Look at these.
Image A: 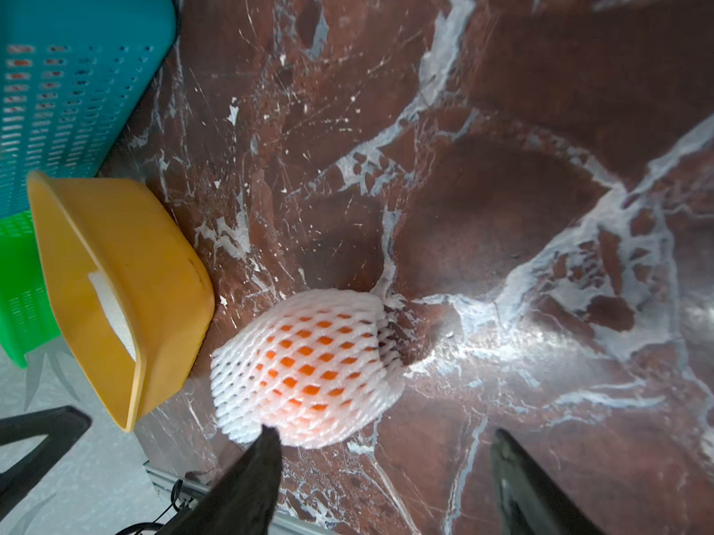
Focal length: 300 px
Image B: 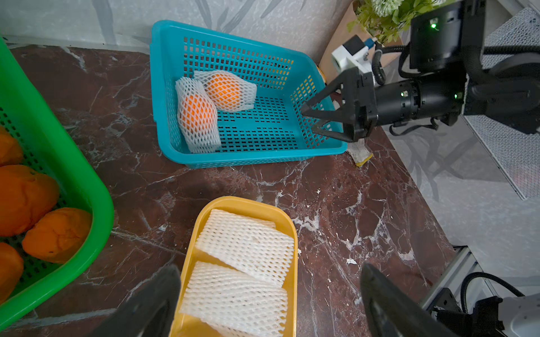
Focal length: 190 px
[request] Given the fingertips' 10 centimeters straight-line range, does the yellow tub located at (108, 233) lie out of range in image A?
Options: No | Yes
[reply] Yes
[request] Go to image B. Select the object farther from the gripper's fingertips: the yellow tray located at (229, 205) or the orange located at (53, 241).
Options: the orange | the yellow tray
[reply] the orange
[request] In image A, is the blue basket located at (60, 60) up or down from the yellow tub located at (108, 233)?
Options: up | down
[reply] up
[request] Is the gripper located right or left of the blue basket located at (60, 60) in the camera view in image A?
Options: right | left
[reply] right
